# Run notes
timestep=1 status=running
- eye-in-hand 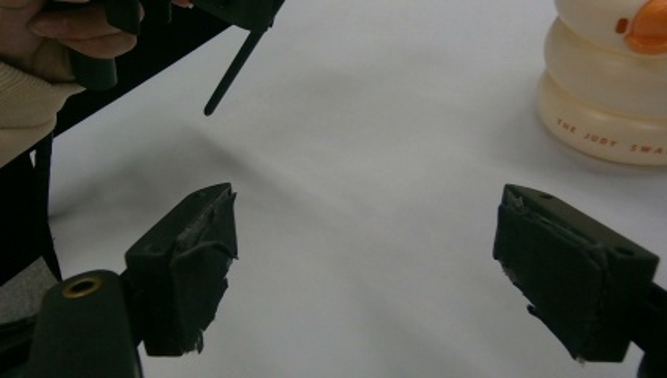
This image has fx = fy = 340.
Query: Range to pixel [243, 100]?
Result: 365 mm.
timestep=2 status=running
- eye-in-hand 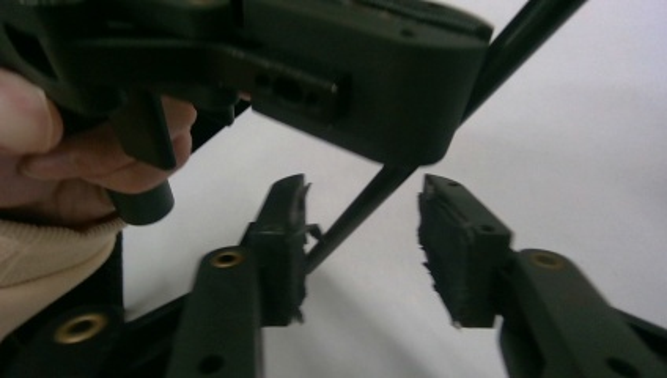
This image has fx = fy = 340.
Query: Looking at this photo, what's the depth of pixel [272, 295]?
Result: 91 mm.
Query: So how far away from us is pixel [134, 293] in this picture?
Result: 300 mm.
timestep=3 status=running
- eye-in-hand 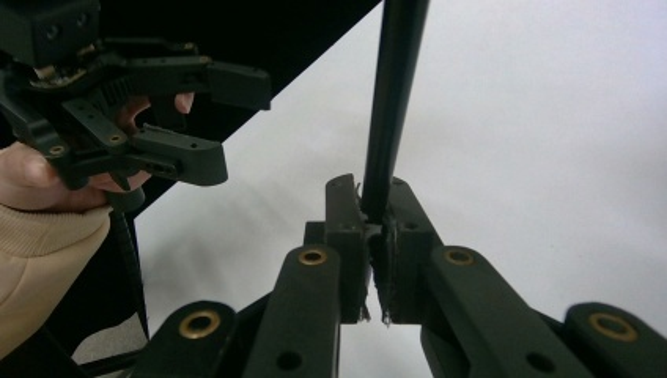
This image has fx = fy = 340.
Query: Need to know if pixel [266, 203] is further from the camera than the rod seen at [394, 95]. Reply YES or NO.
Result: YES.
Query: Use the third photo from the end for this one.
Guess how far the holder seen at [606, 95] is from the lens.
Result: 165 mm.
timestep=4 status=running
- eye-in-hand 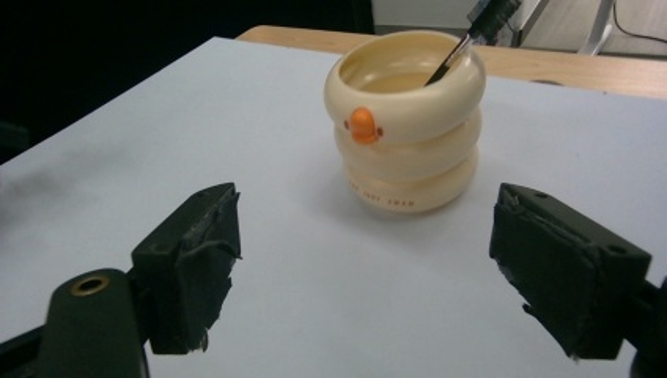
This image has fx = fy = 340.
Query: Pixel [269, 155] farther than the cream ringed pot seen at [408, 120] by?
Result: 155 mm.
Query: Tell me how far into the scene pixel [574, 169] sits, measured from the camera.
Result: 247 mm.
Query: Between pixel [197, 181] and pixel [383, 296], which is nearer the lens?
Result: Pixel [383, 296].
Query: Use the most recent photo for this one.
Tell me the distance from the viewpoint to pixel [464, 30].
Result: 1569 mm.
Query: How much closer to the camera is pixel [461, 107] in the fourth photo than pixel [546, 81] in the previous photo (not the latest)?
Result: 50 mm.
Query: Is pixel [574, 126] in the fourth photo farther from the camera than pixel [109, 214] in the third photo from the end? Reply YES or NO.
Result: YES.
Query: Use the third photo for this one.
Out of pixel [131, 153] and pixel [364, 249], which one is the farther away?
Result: Pixel [131, 153].
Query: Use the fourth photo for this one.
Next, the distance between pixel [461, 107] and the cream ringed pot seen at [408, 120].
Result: 32 mm.
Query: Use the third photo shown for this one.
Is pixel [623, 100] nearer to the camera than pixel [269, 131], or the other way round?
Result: Pixel [623, 100].
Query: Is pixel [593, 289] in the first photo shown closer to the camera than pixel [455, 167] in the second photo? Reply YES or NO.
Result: YES.
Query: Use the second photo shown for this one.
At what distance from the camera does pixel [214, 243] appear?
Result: 296 mm.
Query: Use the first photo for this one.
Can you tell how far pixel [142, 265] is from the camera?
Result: 64 mm.
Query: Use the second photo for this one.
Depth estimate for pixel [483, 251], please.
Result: 89 mm.
